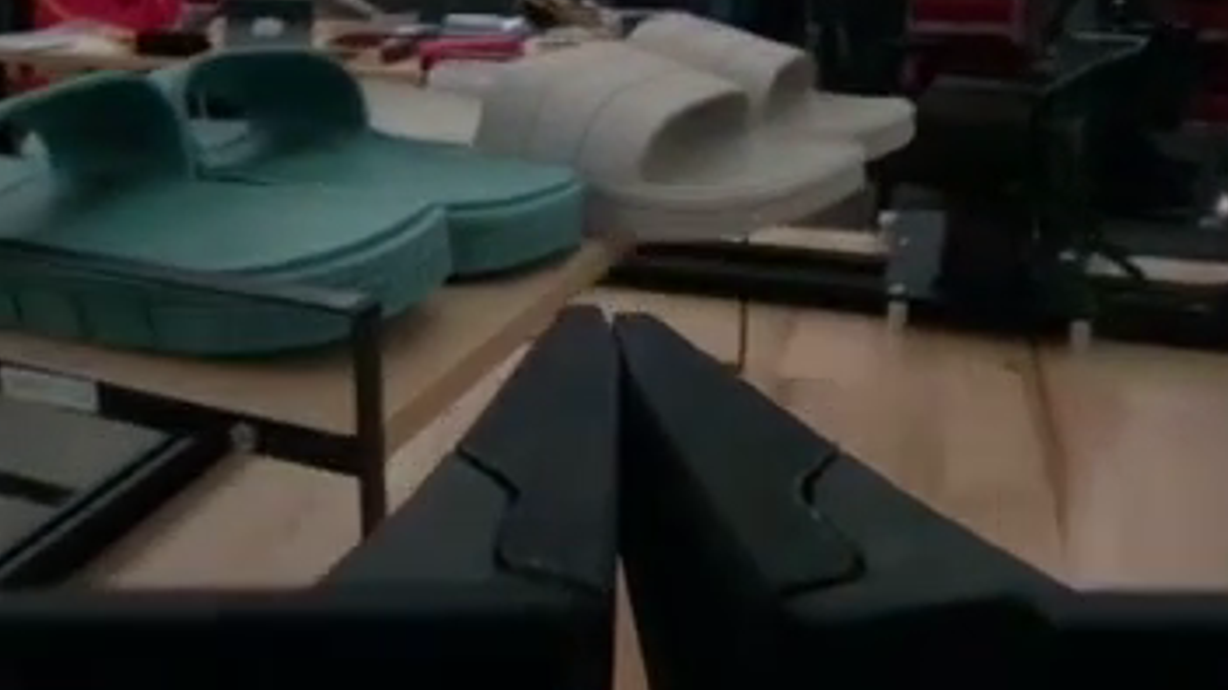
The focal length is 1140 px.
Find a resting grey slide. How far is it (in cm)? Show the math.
Pixel: (802, 113)
Endpoints: (646, 25), (903, 145)
Apparent size = √((903 - 646)² + (145 - 25)²) = 284 px
Physical size ≈ 13.2 cm
Distance = focal length · physical size / apparent size = 1140 · 13.2 / 284 = 53.0 cm
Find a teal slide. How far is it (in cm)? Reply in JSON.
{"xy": [57, 173], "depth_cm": 43.5}
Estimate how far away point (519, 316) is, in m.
0.363
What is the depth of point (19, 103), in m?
0.383
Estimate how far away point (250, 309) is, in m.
0.308
